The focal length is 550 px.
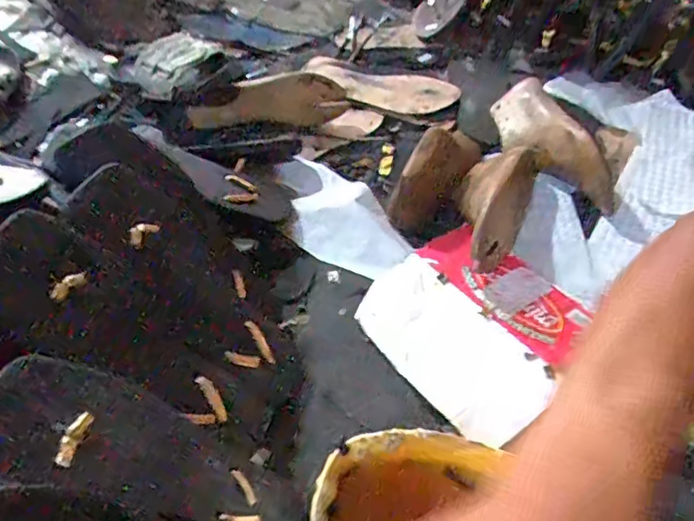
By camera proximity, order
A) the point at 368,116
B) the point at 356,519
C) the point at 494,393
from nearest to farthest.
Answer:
the point at 356,519, the point at 494,393, the point at 368,116

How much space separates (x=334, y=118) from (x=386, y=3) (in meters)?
0.398

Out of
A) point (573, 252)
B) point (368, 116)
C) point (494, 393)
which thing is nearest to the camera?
point (494, 393)

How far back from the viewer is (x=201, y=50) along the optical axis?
78.1 cm

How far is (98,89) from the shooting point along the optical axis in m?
0.851

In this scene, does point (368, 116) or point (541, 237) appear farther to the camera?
point (368, 116)

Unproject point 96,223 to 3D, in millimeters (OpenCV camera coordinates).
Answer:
(-221, -32, 485)

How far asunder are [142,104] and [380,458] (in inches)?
24.63

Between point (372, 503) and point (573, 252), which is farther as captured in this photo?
point (573, 252)

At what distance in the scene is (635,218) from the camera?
0.676 metres

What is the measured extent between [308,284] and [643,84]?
67.2 cm

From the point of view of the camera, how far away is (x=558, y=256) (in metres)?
0.669

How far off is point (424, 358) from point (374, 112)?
42.7cm

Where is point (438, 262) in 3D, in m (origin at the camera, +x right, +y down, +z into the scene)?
(0.105, 0.002, 0.630)

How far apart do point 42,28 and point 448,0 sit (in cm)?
74.6

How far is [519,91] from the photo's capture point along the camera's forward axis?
0.754m

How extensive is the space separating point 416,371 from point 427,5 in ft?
2.316

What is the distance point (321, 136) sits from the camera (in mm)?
797

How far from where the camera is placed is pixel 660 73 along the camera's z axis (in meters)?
0.868

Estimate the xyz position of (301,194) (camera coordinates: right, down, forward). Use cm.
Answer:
(-5.9, -8.6, 71.2)

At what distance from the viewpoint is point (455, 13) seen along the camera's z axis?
1.089 metres

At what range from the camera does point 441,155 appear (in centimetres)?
72.5
